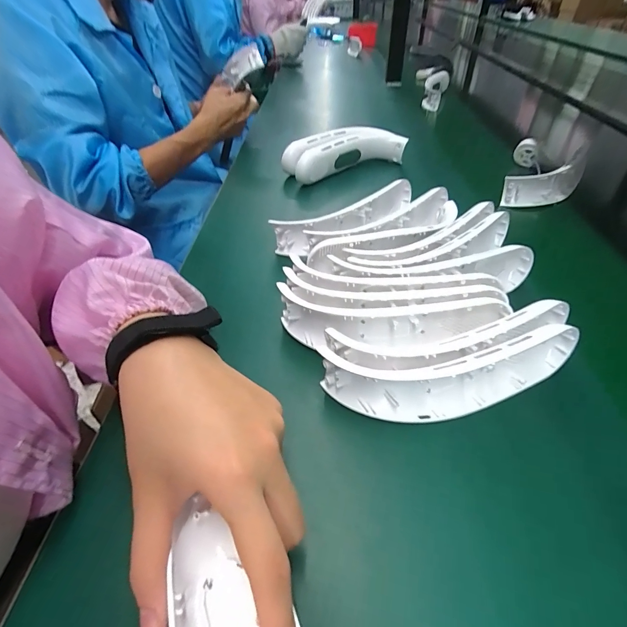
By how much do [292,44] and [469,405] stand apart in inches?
56.14

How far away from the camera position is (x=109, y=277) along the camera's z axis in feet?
0.754

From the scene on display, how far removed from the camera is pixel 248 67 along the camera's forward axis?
0.671 meters

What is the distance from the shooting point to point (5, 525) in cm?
18.8

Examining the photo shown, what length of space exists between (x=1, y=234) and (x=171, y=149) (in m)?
0.485

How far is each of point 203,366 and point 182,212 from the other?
27.16 inches

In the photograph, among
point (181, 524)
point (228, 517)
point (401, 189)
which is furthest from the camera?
point (401, 189)

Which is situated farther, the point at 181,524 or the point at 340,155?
the point at 340,155

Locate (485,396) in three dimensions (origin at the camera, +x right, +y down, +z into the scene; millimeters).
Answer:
(133, 65, 271)

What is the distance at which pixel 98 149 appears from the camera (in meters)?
0.577

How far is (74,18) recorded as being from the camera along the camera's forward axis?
0.557 m

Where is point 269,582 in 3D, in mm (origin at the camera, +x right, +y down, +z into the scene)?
(-18, 112, 145)

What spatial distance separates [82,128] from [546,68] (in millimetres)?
2558

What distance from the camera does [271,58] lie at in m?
1.300

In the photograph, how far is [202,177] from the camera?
830mm

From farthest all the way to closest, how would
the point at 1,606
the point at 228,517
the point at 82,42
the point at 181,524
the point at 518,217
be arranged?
the point at 82,42 > the point at 518,217 > the point at 1,606 > the point at 181,524 > the point at 228,517

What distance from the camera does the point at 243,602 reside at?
0.169 meters

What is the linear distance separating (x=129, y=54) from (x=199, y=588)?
84.8 centimetres

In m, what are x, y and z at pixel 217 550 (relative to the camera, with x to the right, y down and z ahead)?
(-0.049, 0.122, 0.179)

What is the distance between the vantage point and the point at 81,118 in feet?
1.822

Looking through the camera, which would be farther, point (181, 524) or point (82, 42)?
point (82, 42)

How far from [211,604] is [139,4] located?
1006 mm

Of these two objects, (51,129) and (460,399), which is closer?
(460,399)
